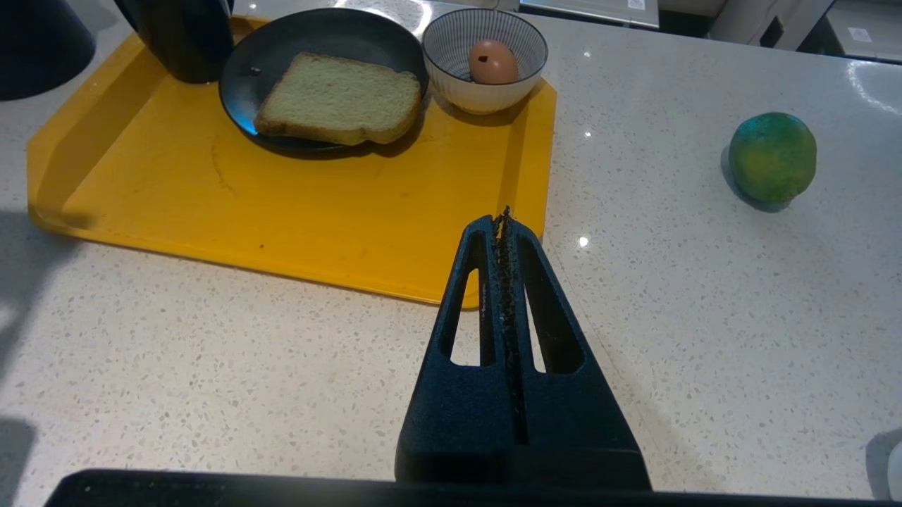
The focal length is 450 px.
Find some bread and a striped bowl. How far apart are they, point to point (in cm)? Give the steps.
Bread: at (342, 101), depth ~ 40.4 cm
Striped bowl: at (465, 27), depth ~ 44.2 cm
Difference across the image ~ 14.0 cm
Depth difference = 44.2 - 40.4 = 3.8 cm
Total distance = sqrt(difference across the image**2 + depth difference**2) = sqrt(14.0**2 + 3.8**2) = 14.5 cm
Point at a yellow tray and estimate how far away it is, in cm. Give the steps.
Location: (151, 180)
Edges: (31, 140), (545, 199)
Size in the image = sqrt((545 - 31)**2 + (199 - 140)**2) = 517 px
Physical size ~ 42.9 cm
Distance = focal length * physical size / size in the image = 450 * 42.9 / 517 = 37.3 cm
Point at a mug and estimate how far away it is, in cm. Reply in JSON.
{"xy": [183, 27], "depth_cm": 40.2}
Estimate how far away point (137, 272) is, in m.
0.344
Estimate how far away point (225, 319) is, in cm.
32.8
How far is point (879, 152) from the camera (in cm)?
45.4
